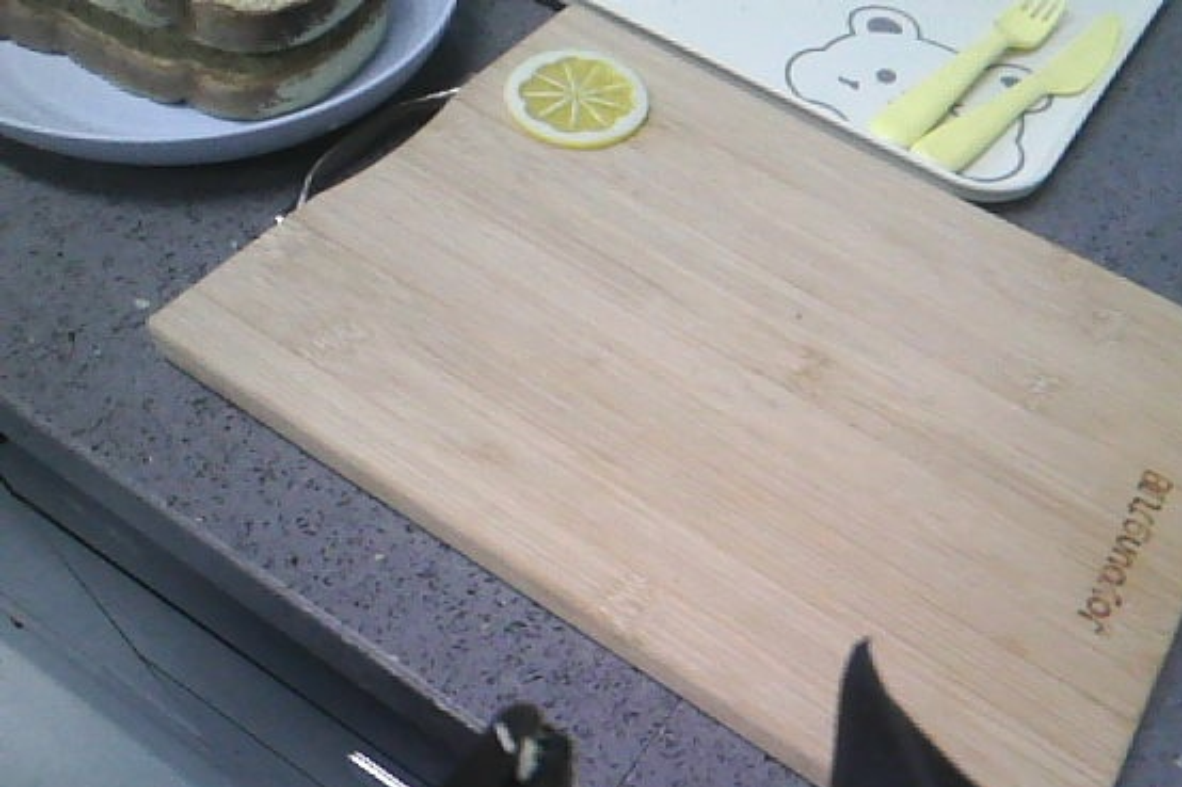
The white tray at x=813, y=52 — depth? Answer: 49.1 cm.
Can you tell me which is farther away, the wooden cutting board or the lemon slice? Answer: The lemon slice.
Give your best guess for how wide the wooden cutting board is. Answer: 32.6 cm.
